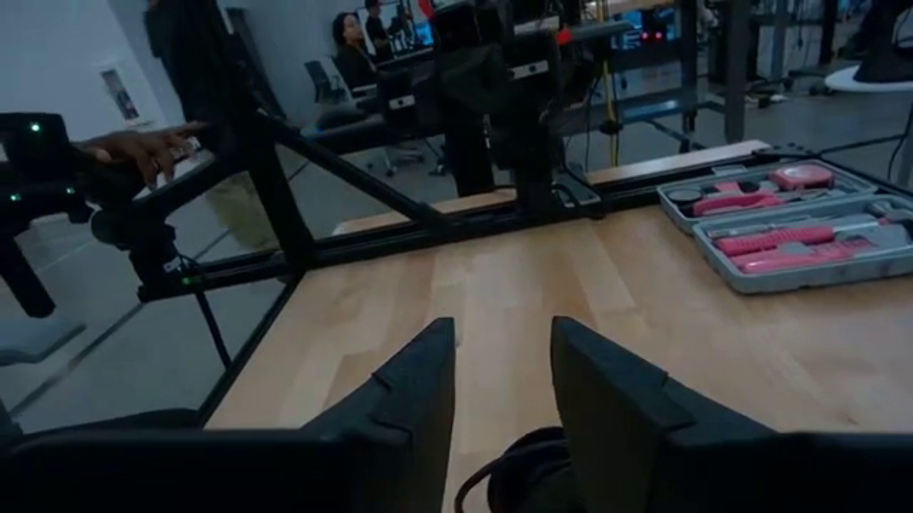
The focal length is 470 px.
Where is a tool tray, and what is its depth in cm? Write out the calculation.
Location: (850, 185)
Endpoints: (664, 211), (844, 172)
Span in pixels = √((844 - 664)² + (211 - 172)²) = 184 px
Real span ≈ 21.4 cm
Depth = focal length × real span / span in pixels = 470 × 21.4 / 184 = 54.7 cm
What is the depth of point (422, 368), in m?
0.078
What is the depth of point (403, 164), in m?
3.755
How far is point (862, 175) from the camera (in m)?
0.535
